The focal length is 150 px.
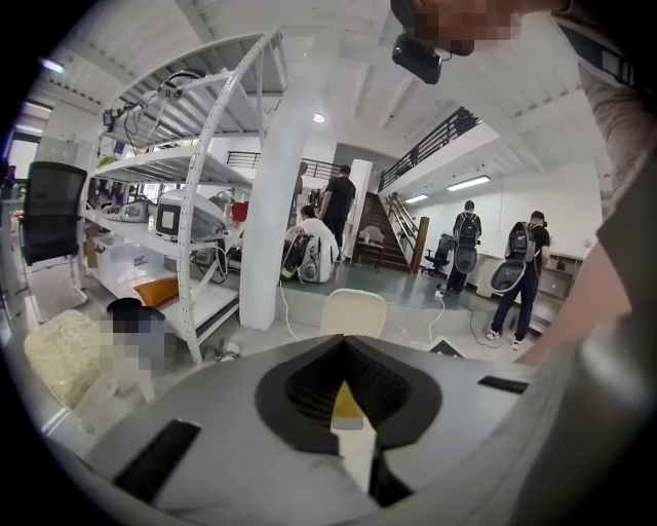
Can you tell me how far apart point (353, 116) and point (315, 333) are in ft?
24.058

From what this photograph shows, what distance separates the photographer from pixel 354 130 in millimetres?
5072

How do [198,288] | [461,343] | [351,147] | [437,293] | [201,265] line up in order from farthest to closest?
[351,147] → [437,293] → [461,343] → [201,265] → [198,288]

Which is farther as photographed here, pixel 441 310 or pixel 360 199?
pixel 360 199

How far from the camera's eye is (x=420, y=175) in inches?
121.50

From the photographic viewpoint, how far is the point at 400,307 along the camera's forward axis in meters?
1.164

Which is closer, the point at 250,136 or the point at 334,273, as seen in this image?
the point at 250,136

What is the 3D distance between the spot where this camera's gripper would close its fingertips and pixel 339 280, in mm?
1419

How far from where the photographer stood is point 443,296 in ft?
5.428

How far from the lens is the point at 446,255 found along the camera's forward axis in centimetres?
310.1

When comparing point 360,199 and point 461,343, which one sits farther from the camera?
point 360,199

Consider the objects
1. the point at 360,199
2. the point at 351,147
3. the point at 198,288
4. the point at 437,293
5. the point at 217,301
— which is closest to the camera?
the point at 198,288

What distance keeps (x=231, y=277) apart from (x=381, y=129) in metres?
7.291

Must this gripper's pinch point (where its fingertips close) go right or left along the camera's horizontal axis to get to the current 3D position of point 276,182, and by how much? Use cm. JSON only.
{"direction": "left", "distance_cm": 36.2}

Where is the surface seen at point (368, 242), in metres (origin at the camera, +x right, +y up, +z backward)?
(0.500, 0.268, -2.411)

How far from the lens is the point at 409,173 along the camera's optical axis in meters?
3.528

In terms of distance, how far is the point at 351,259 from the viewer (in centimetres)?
264.5

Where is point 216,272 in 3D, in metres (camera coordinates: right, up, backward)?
(-0.933, -0.100, -1.021)

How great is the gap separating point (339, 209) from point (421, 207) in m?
3.682

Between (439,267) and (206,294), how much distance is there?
13.510ft

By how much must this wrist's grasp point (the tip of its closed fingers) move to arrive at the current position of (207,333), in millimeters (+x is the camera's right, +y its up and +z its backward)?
(-690, -337, -525)

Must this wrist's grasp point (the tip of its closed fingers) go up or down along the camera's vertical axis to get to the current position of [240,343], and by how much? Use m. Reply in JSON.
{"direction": "down", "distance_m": 0.447}

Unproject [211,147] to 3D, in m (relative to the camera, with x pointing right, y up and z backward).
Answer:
(-4.456, 4.033, -3.904)

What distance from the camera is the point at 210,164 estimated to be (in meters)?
0.537

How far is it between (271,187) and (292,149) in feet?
0.914

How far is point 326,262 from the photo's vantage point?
1314 millimetres

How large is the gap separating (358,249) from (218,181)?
218.2 cm
